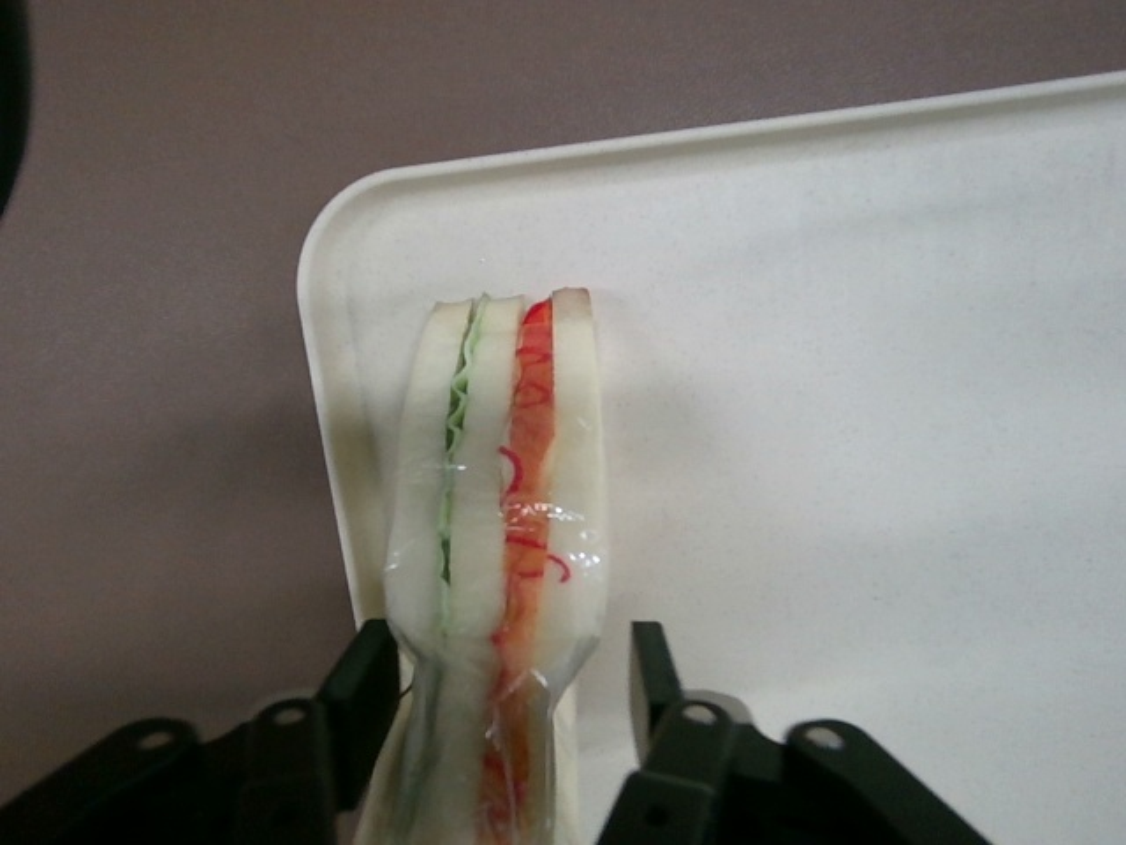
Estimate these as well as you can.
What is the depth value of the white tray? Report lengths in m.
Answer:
0.202 m
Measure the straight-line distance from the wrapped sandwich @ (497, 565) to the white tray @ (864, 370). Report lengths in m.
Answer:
0.127 m
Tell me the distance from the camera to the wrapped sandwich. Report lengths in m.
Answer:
0.145 m
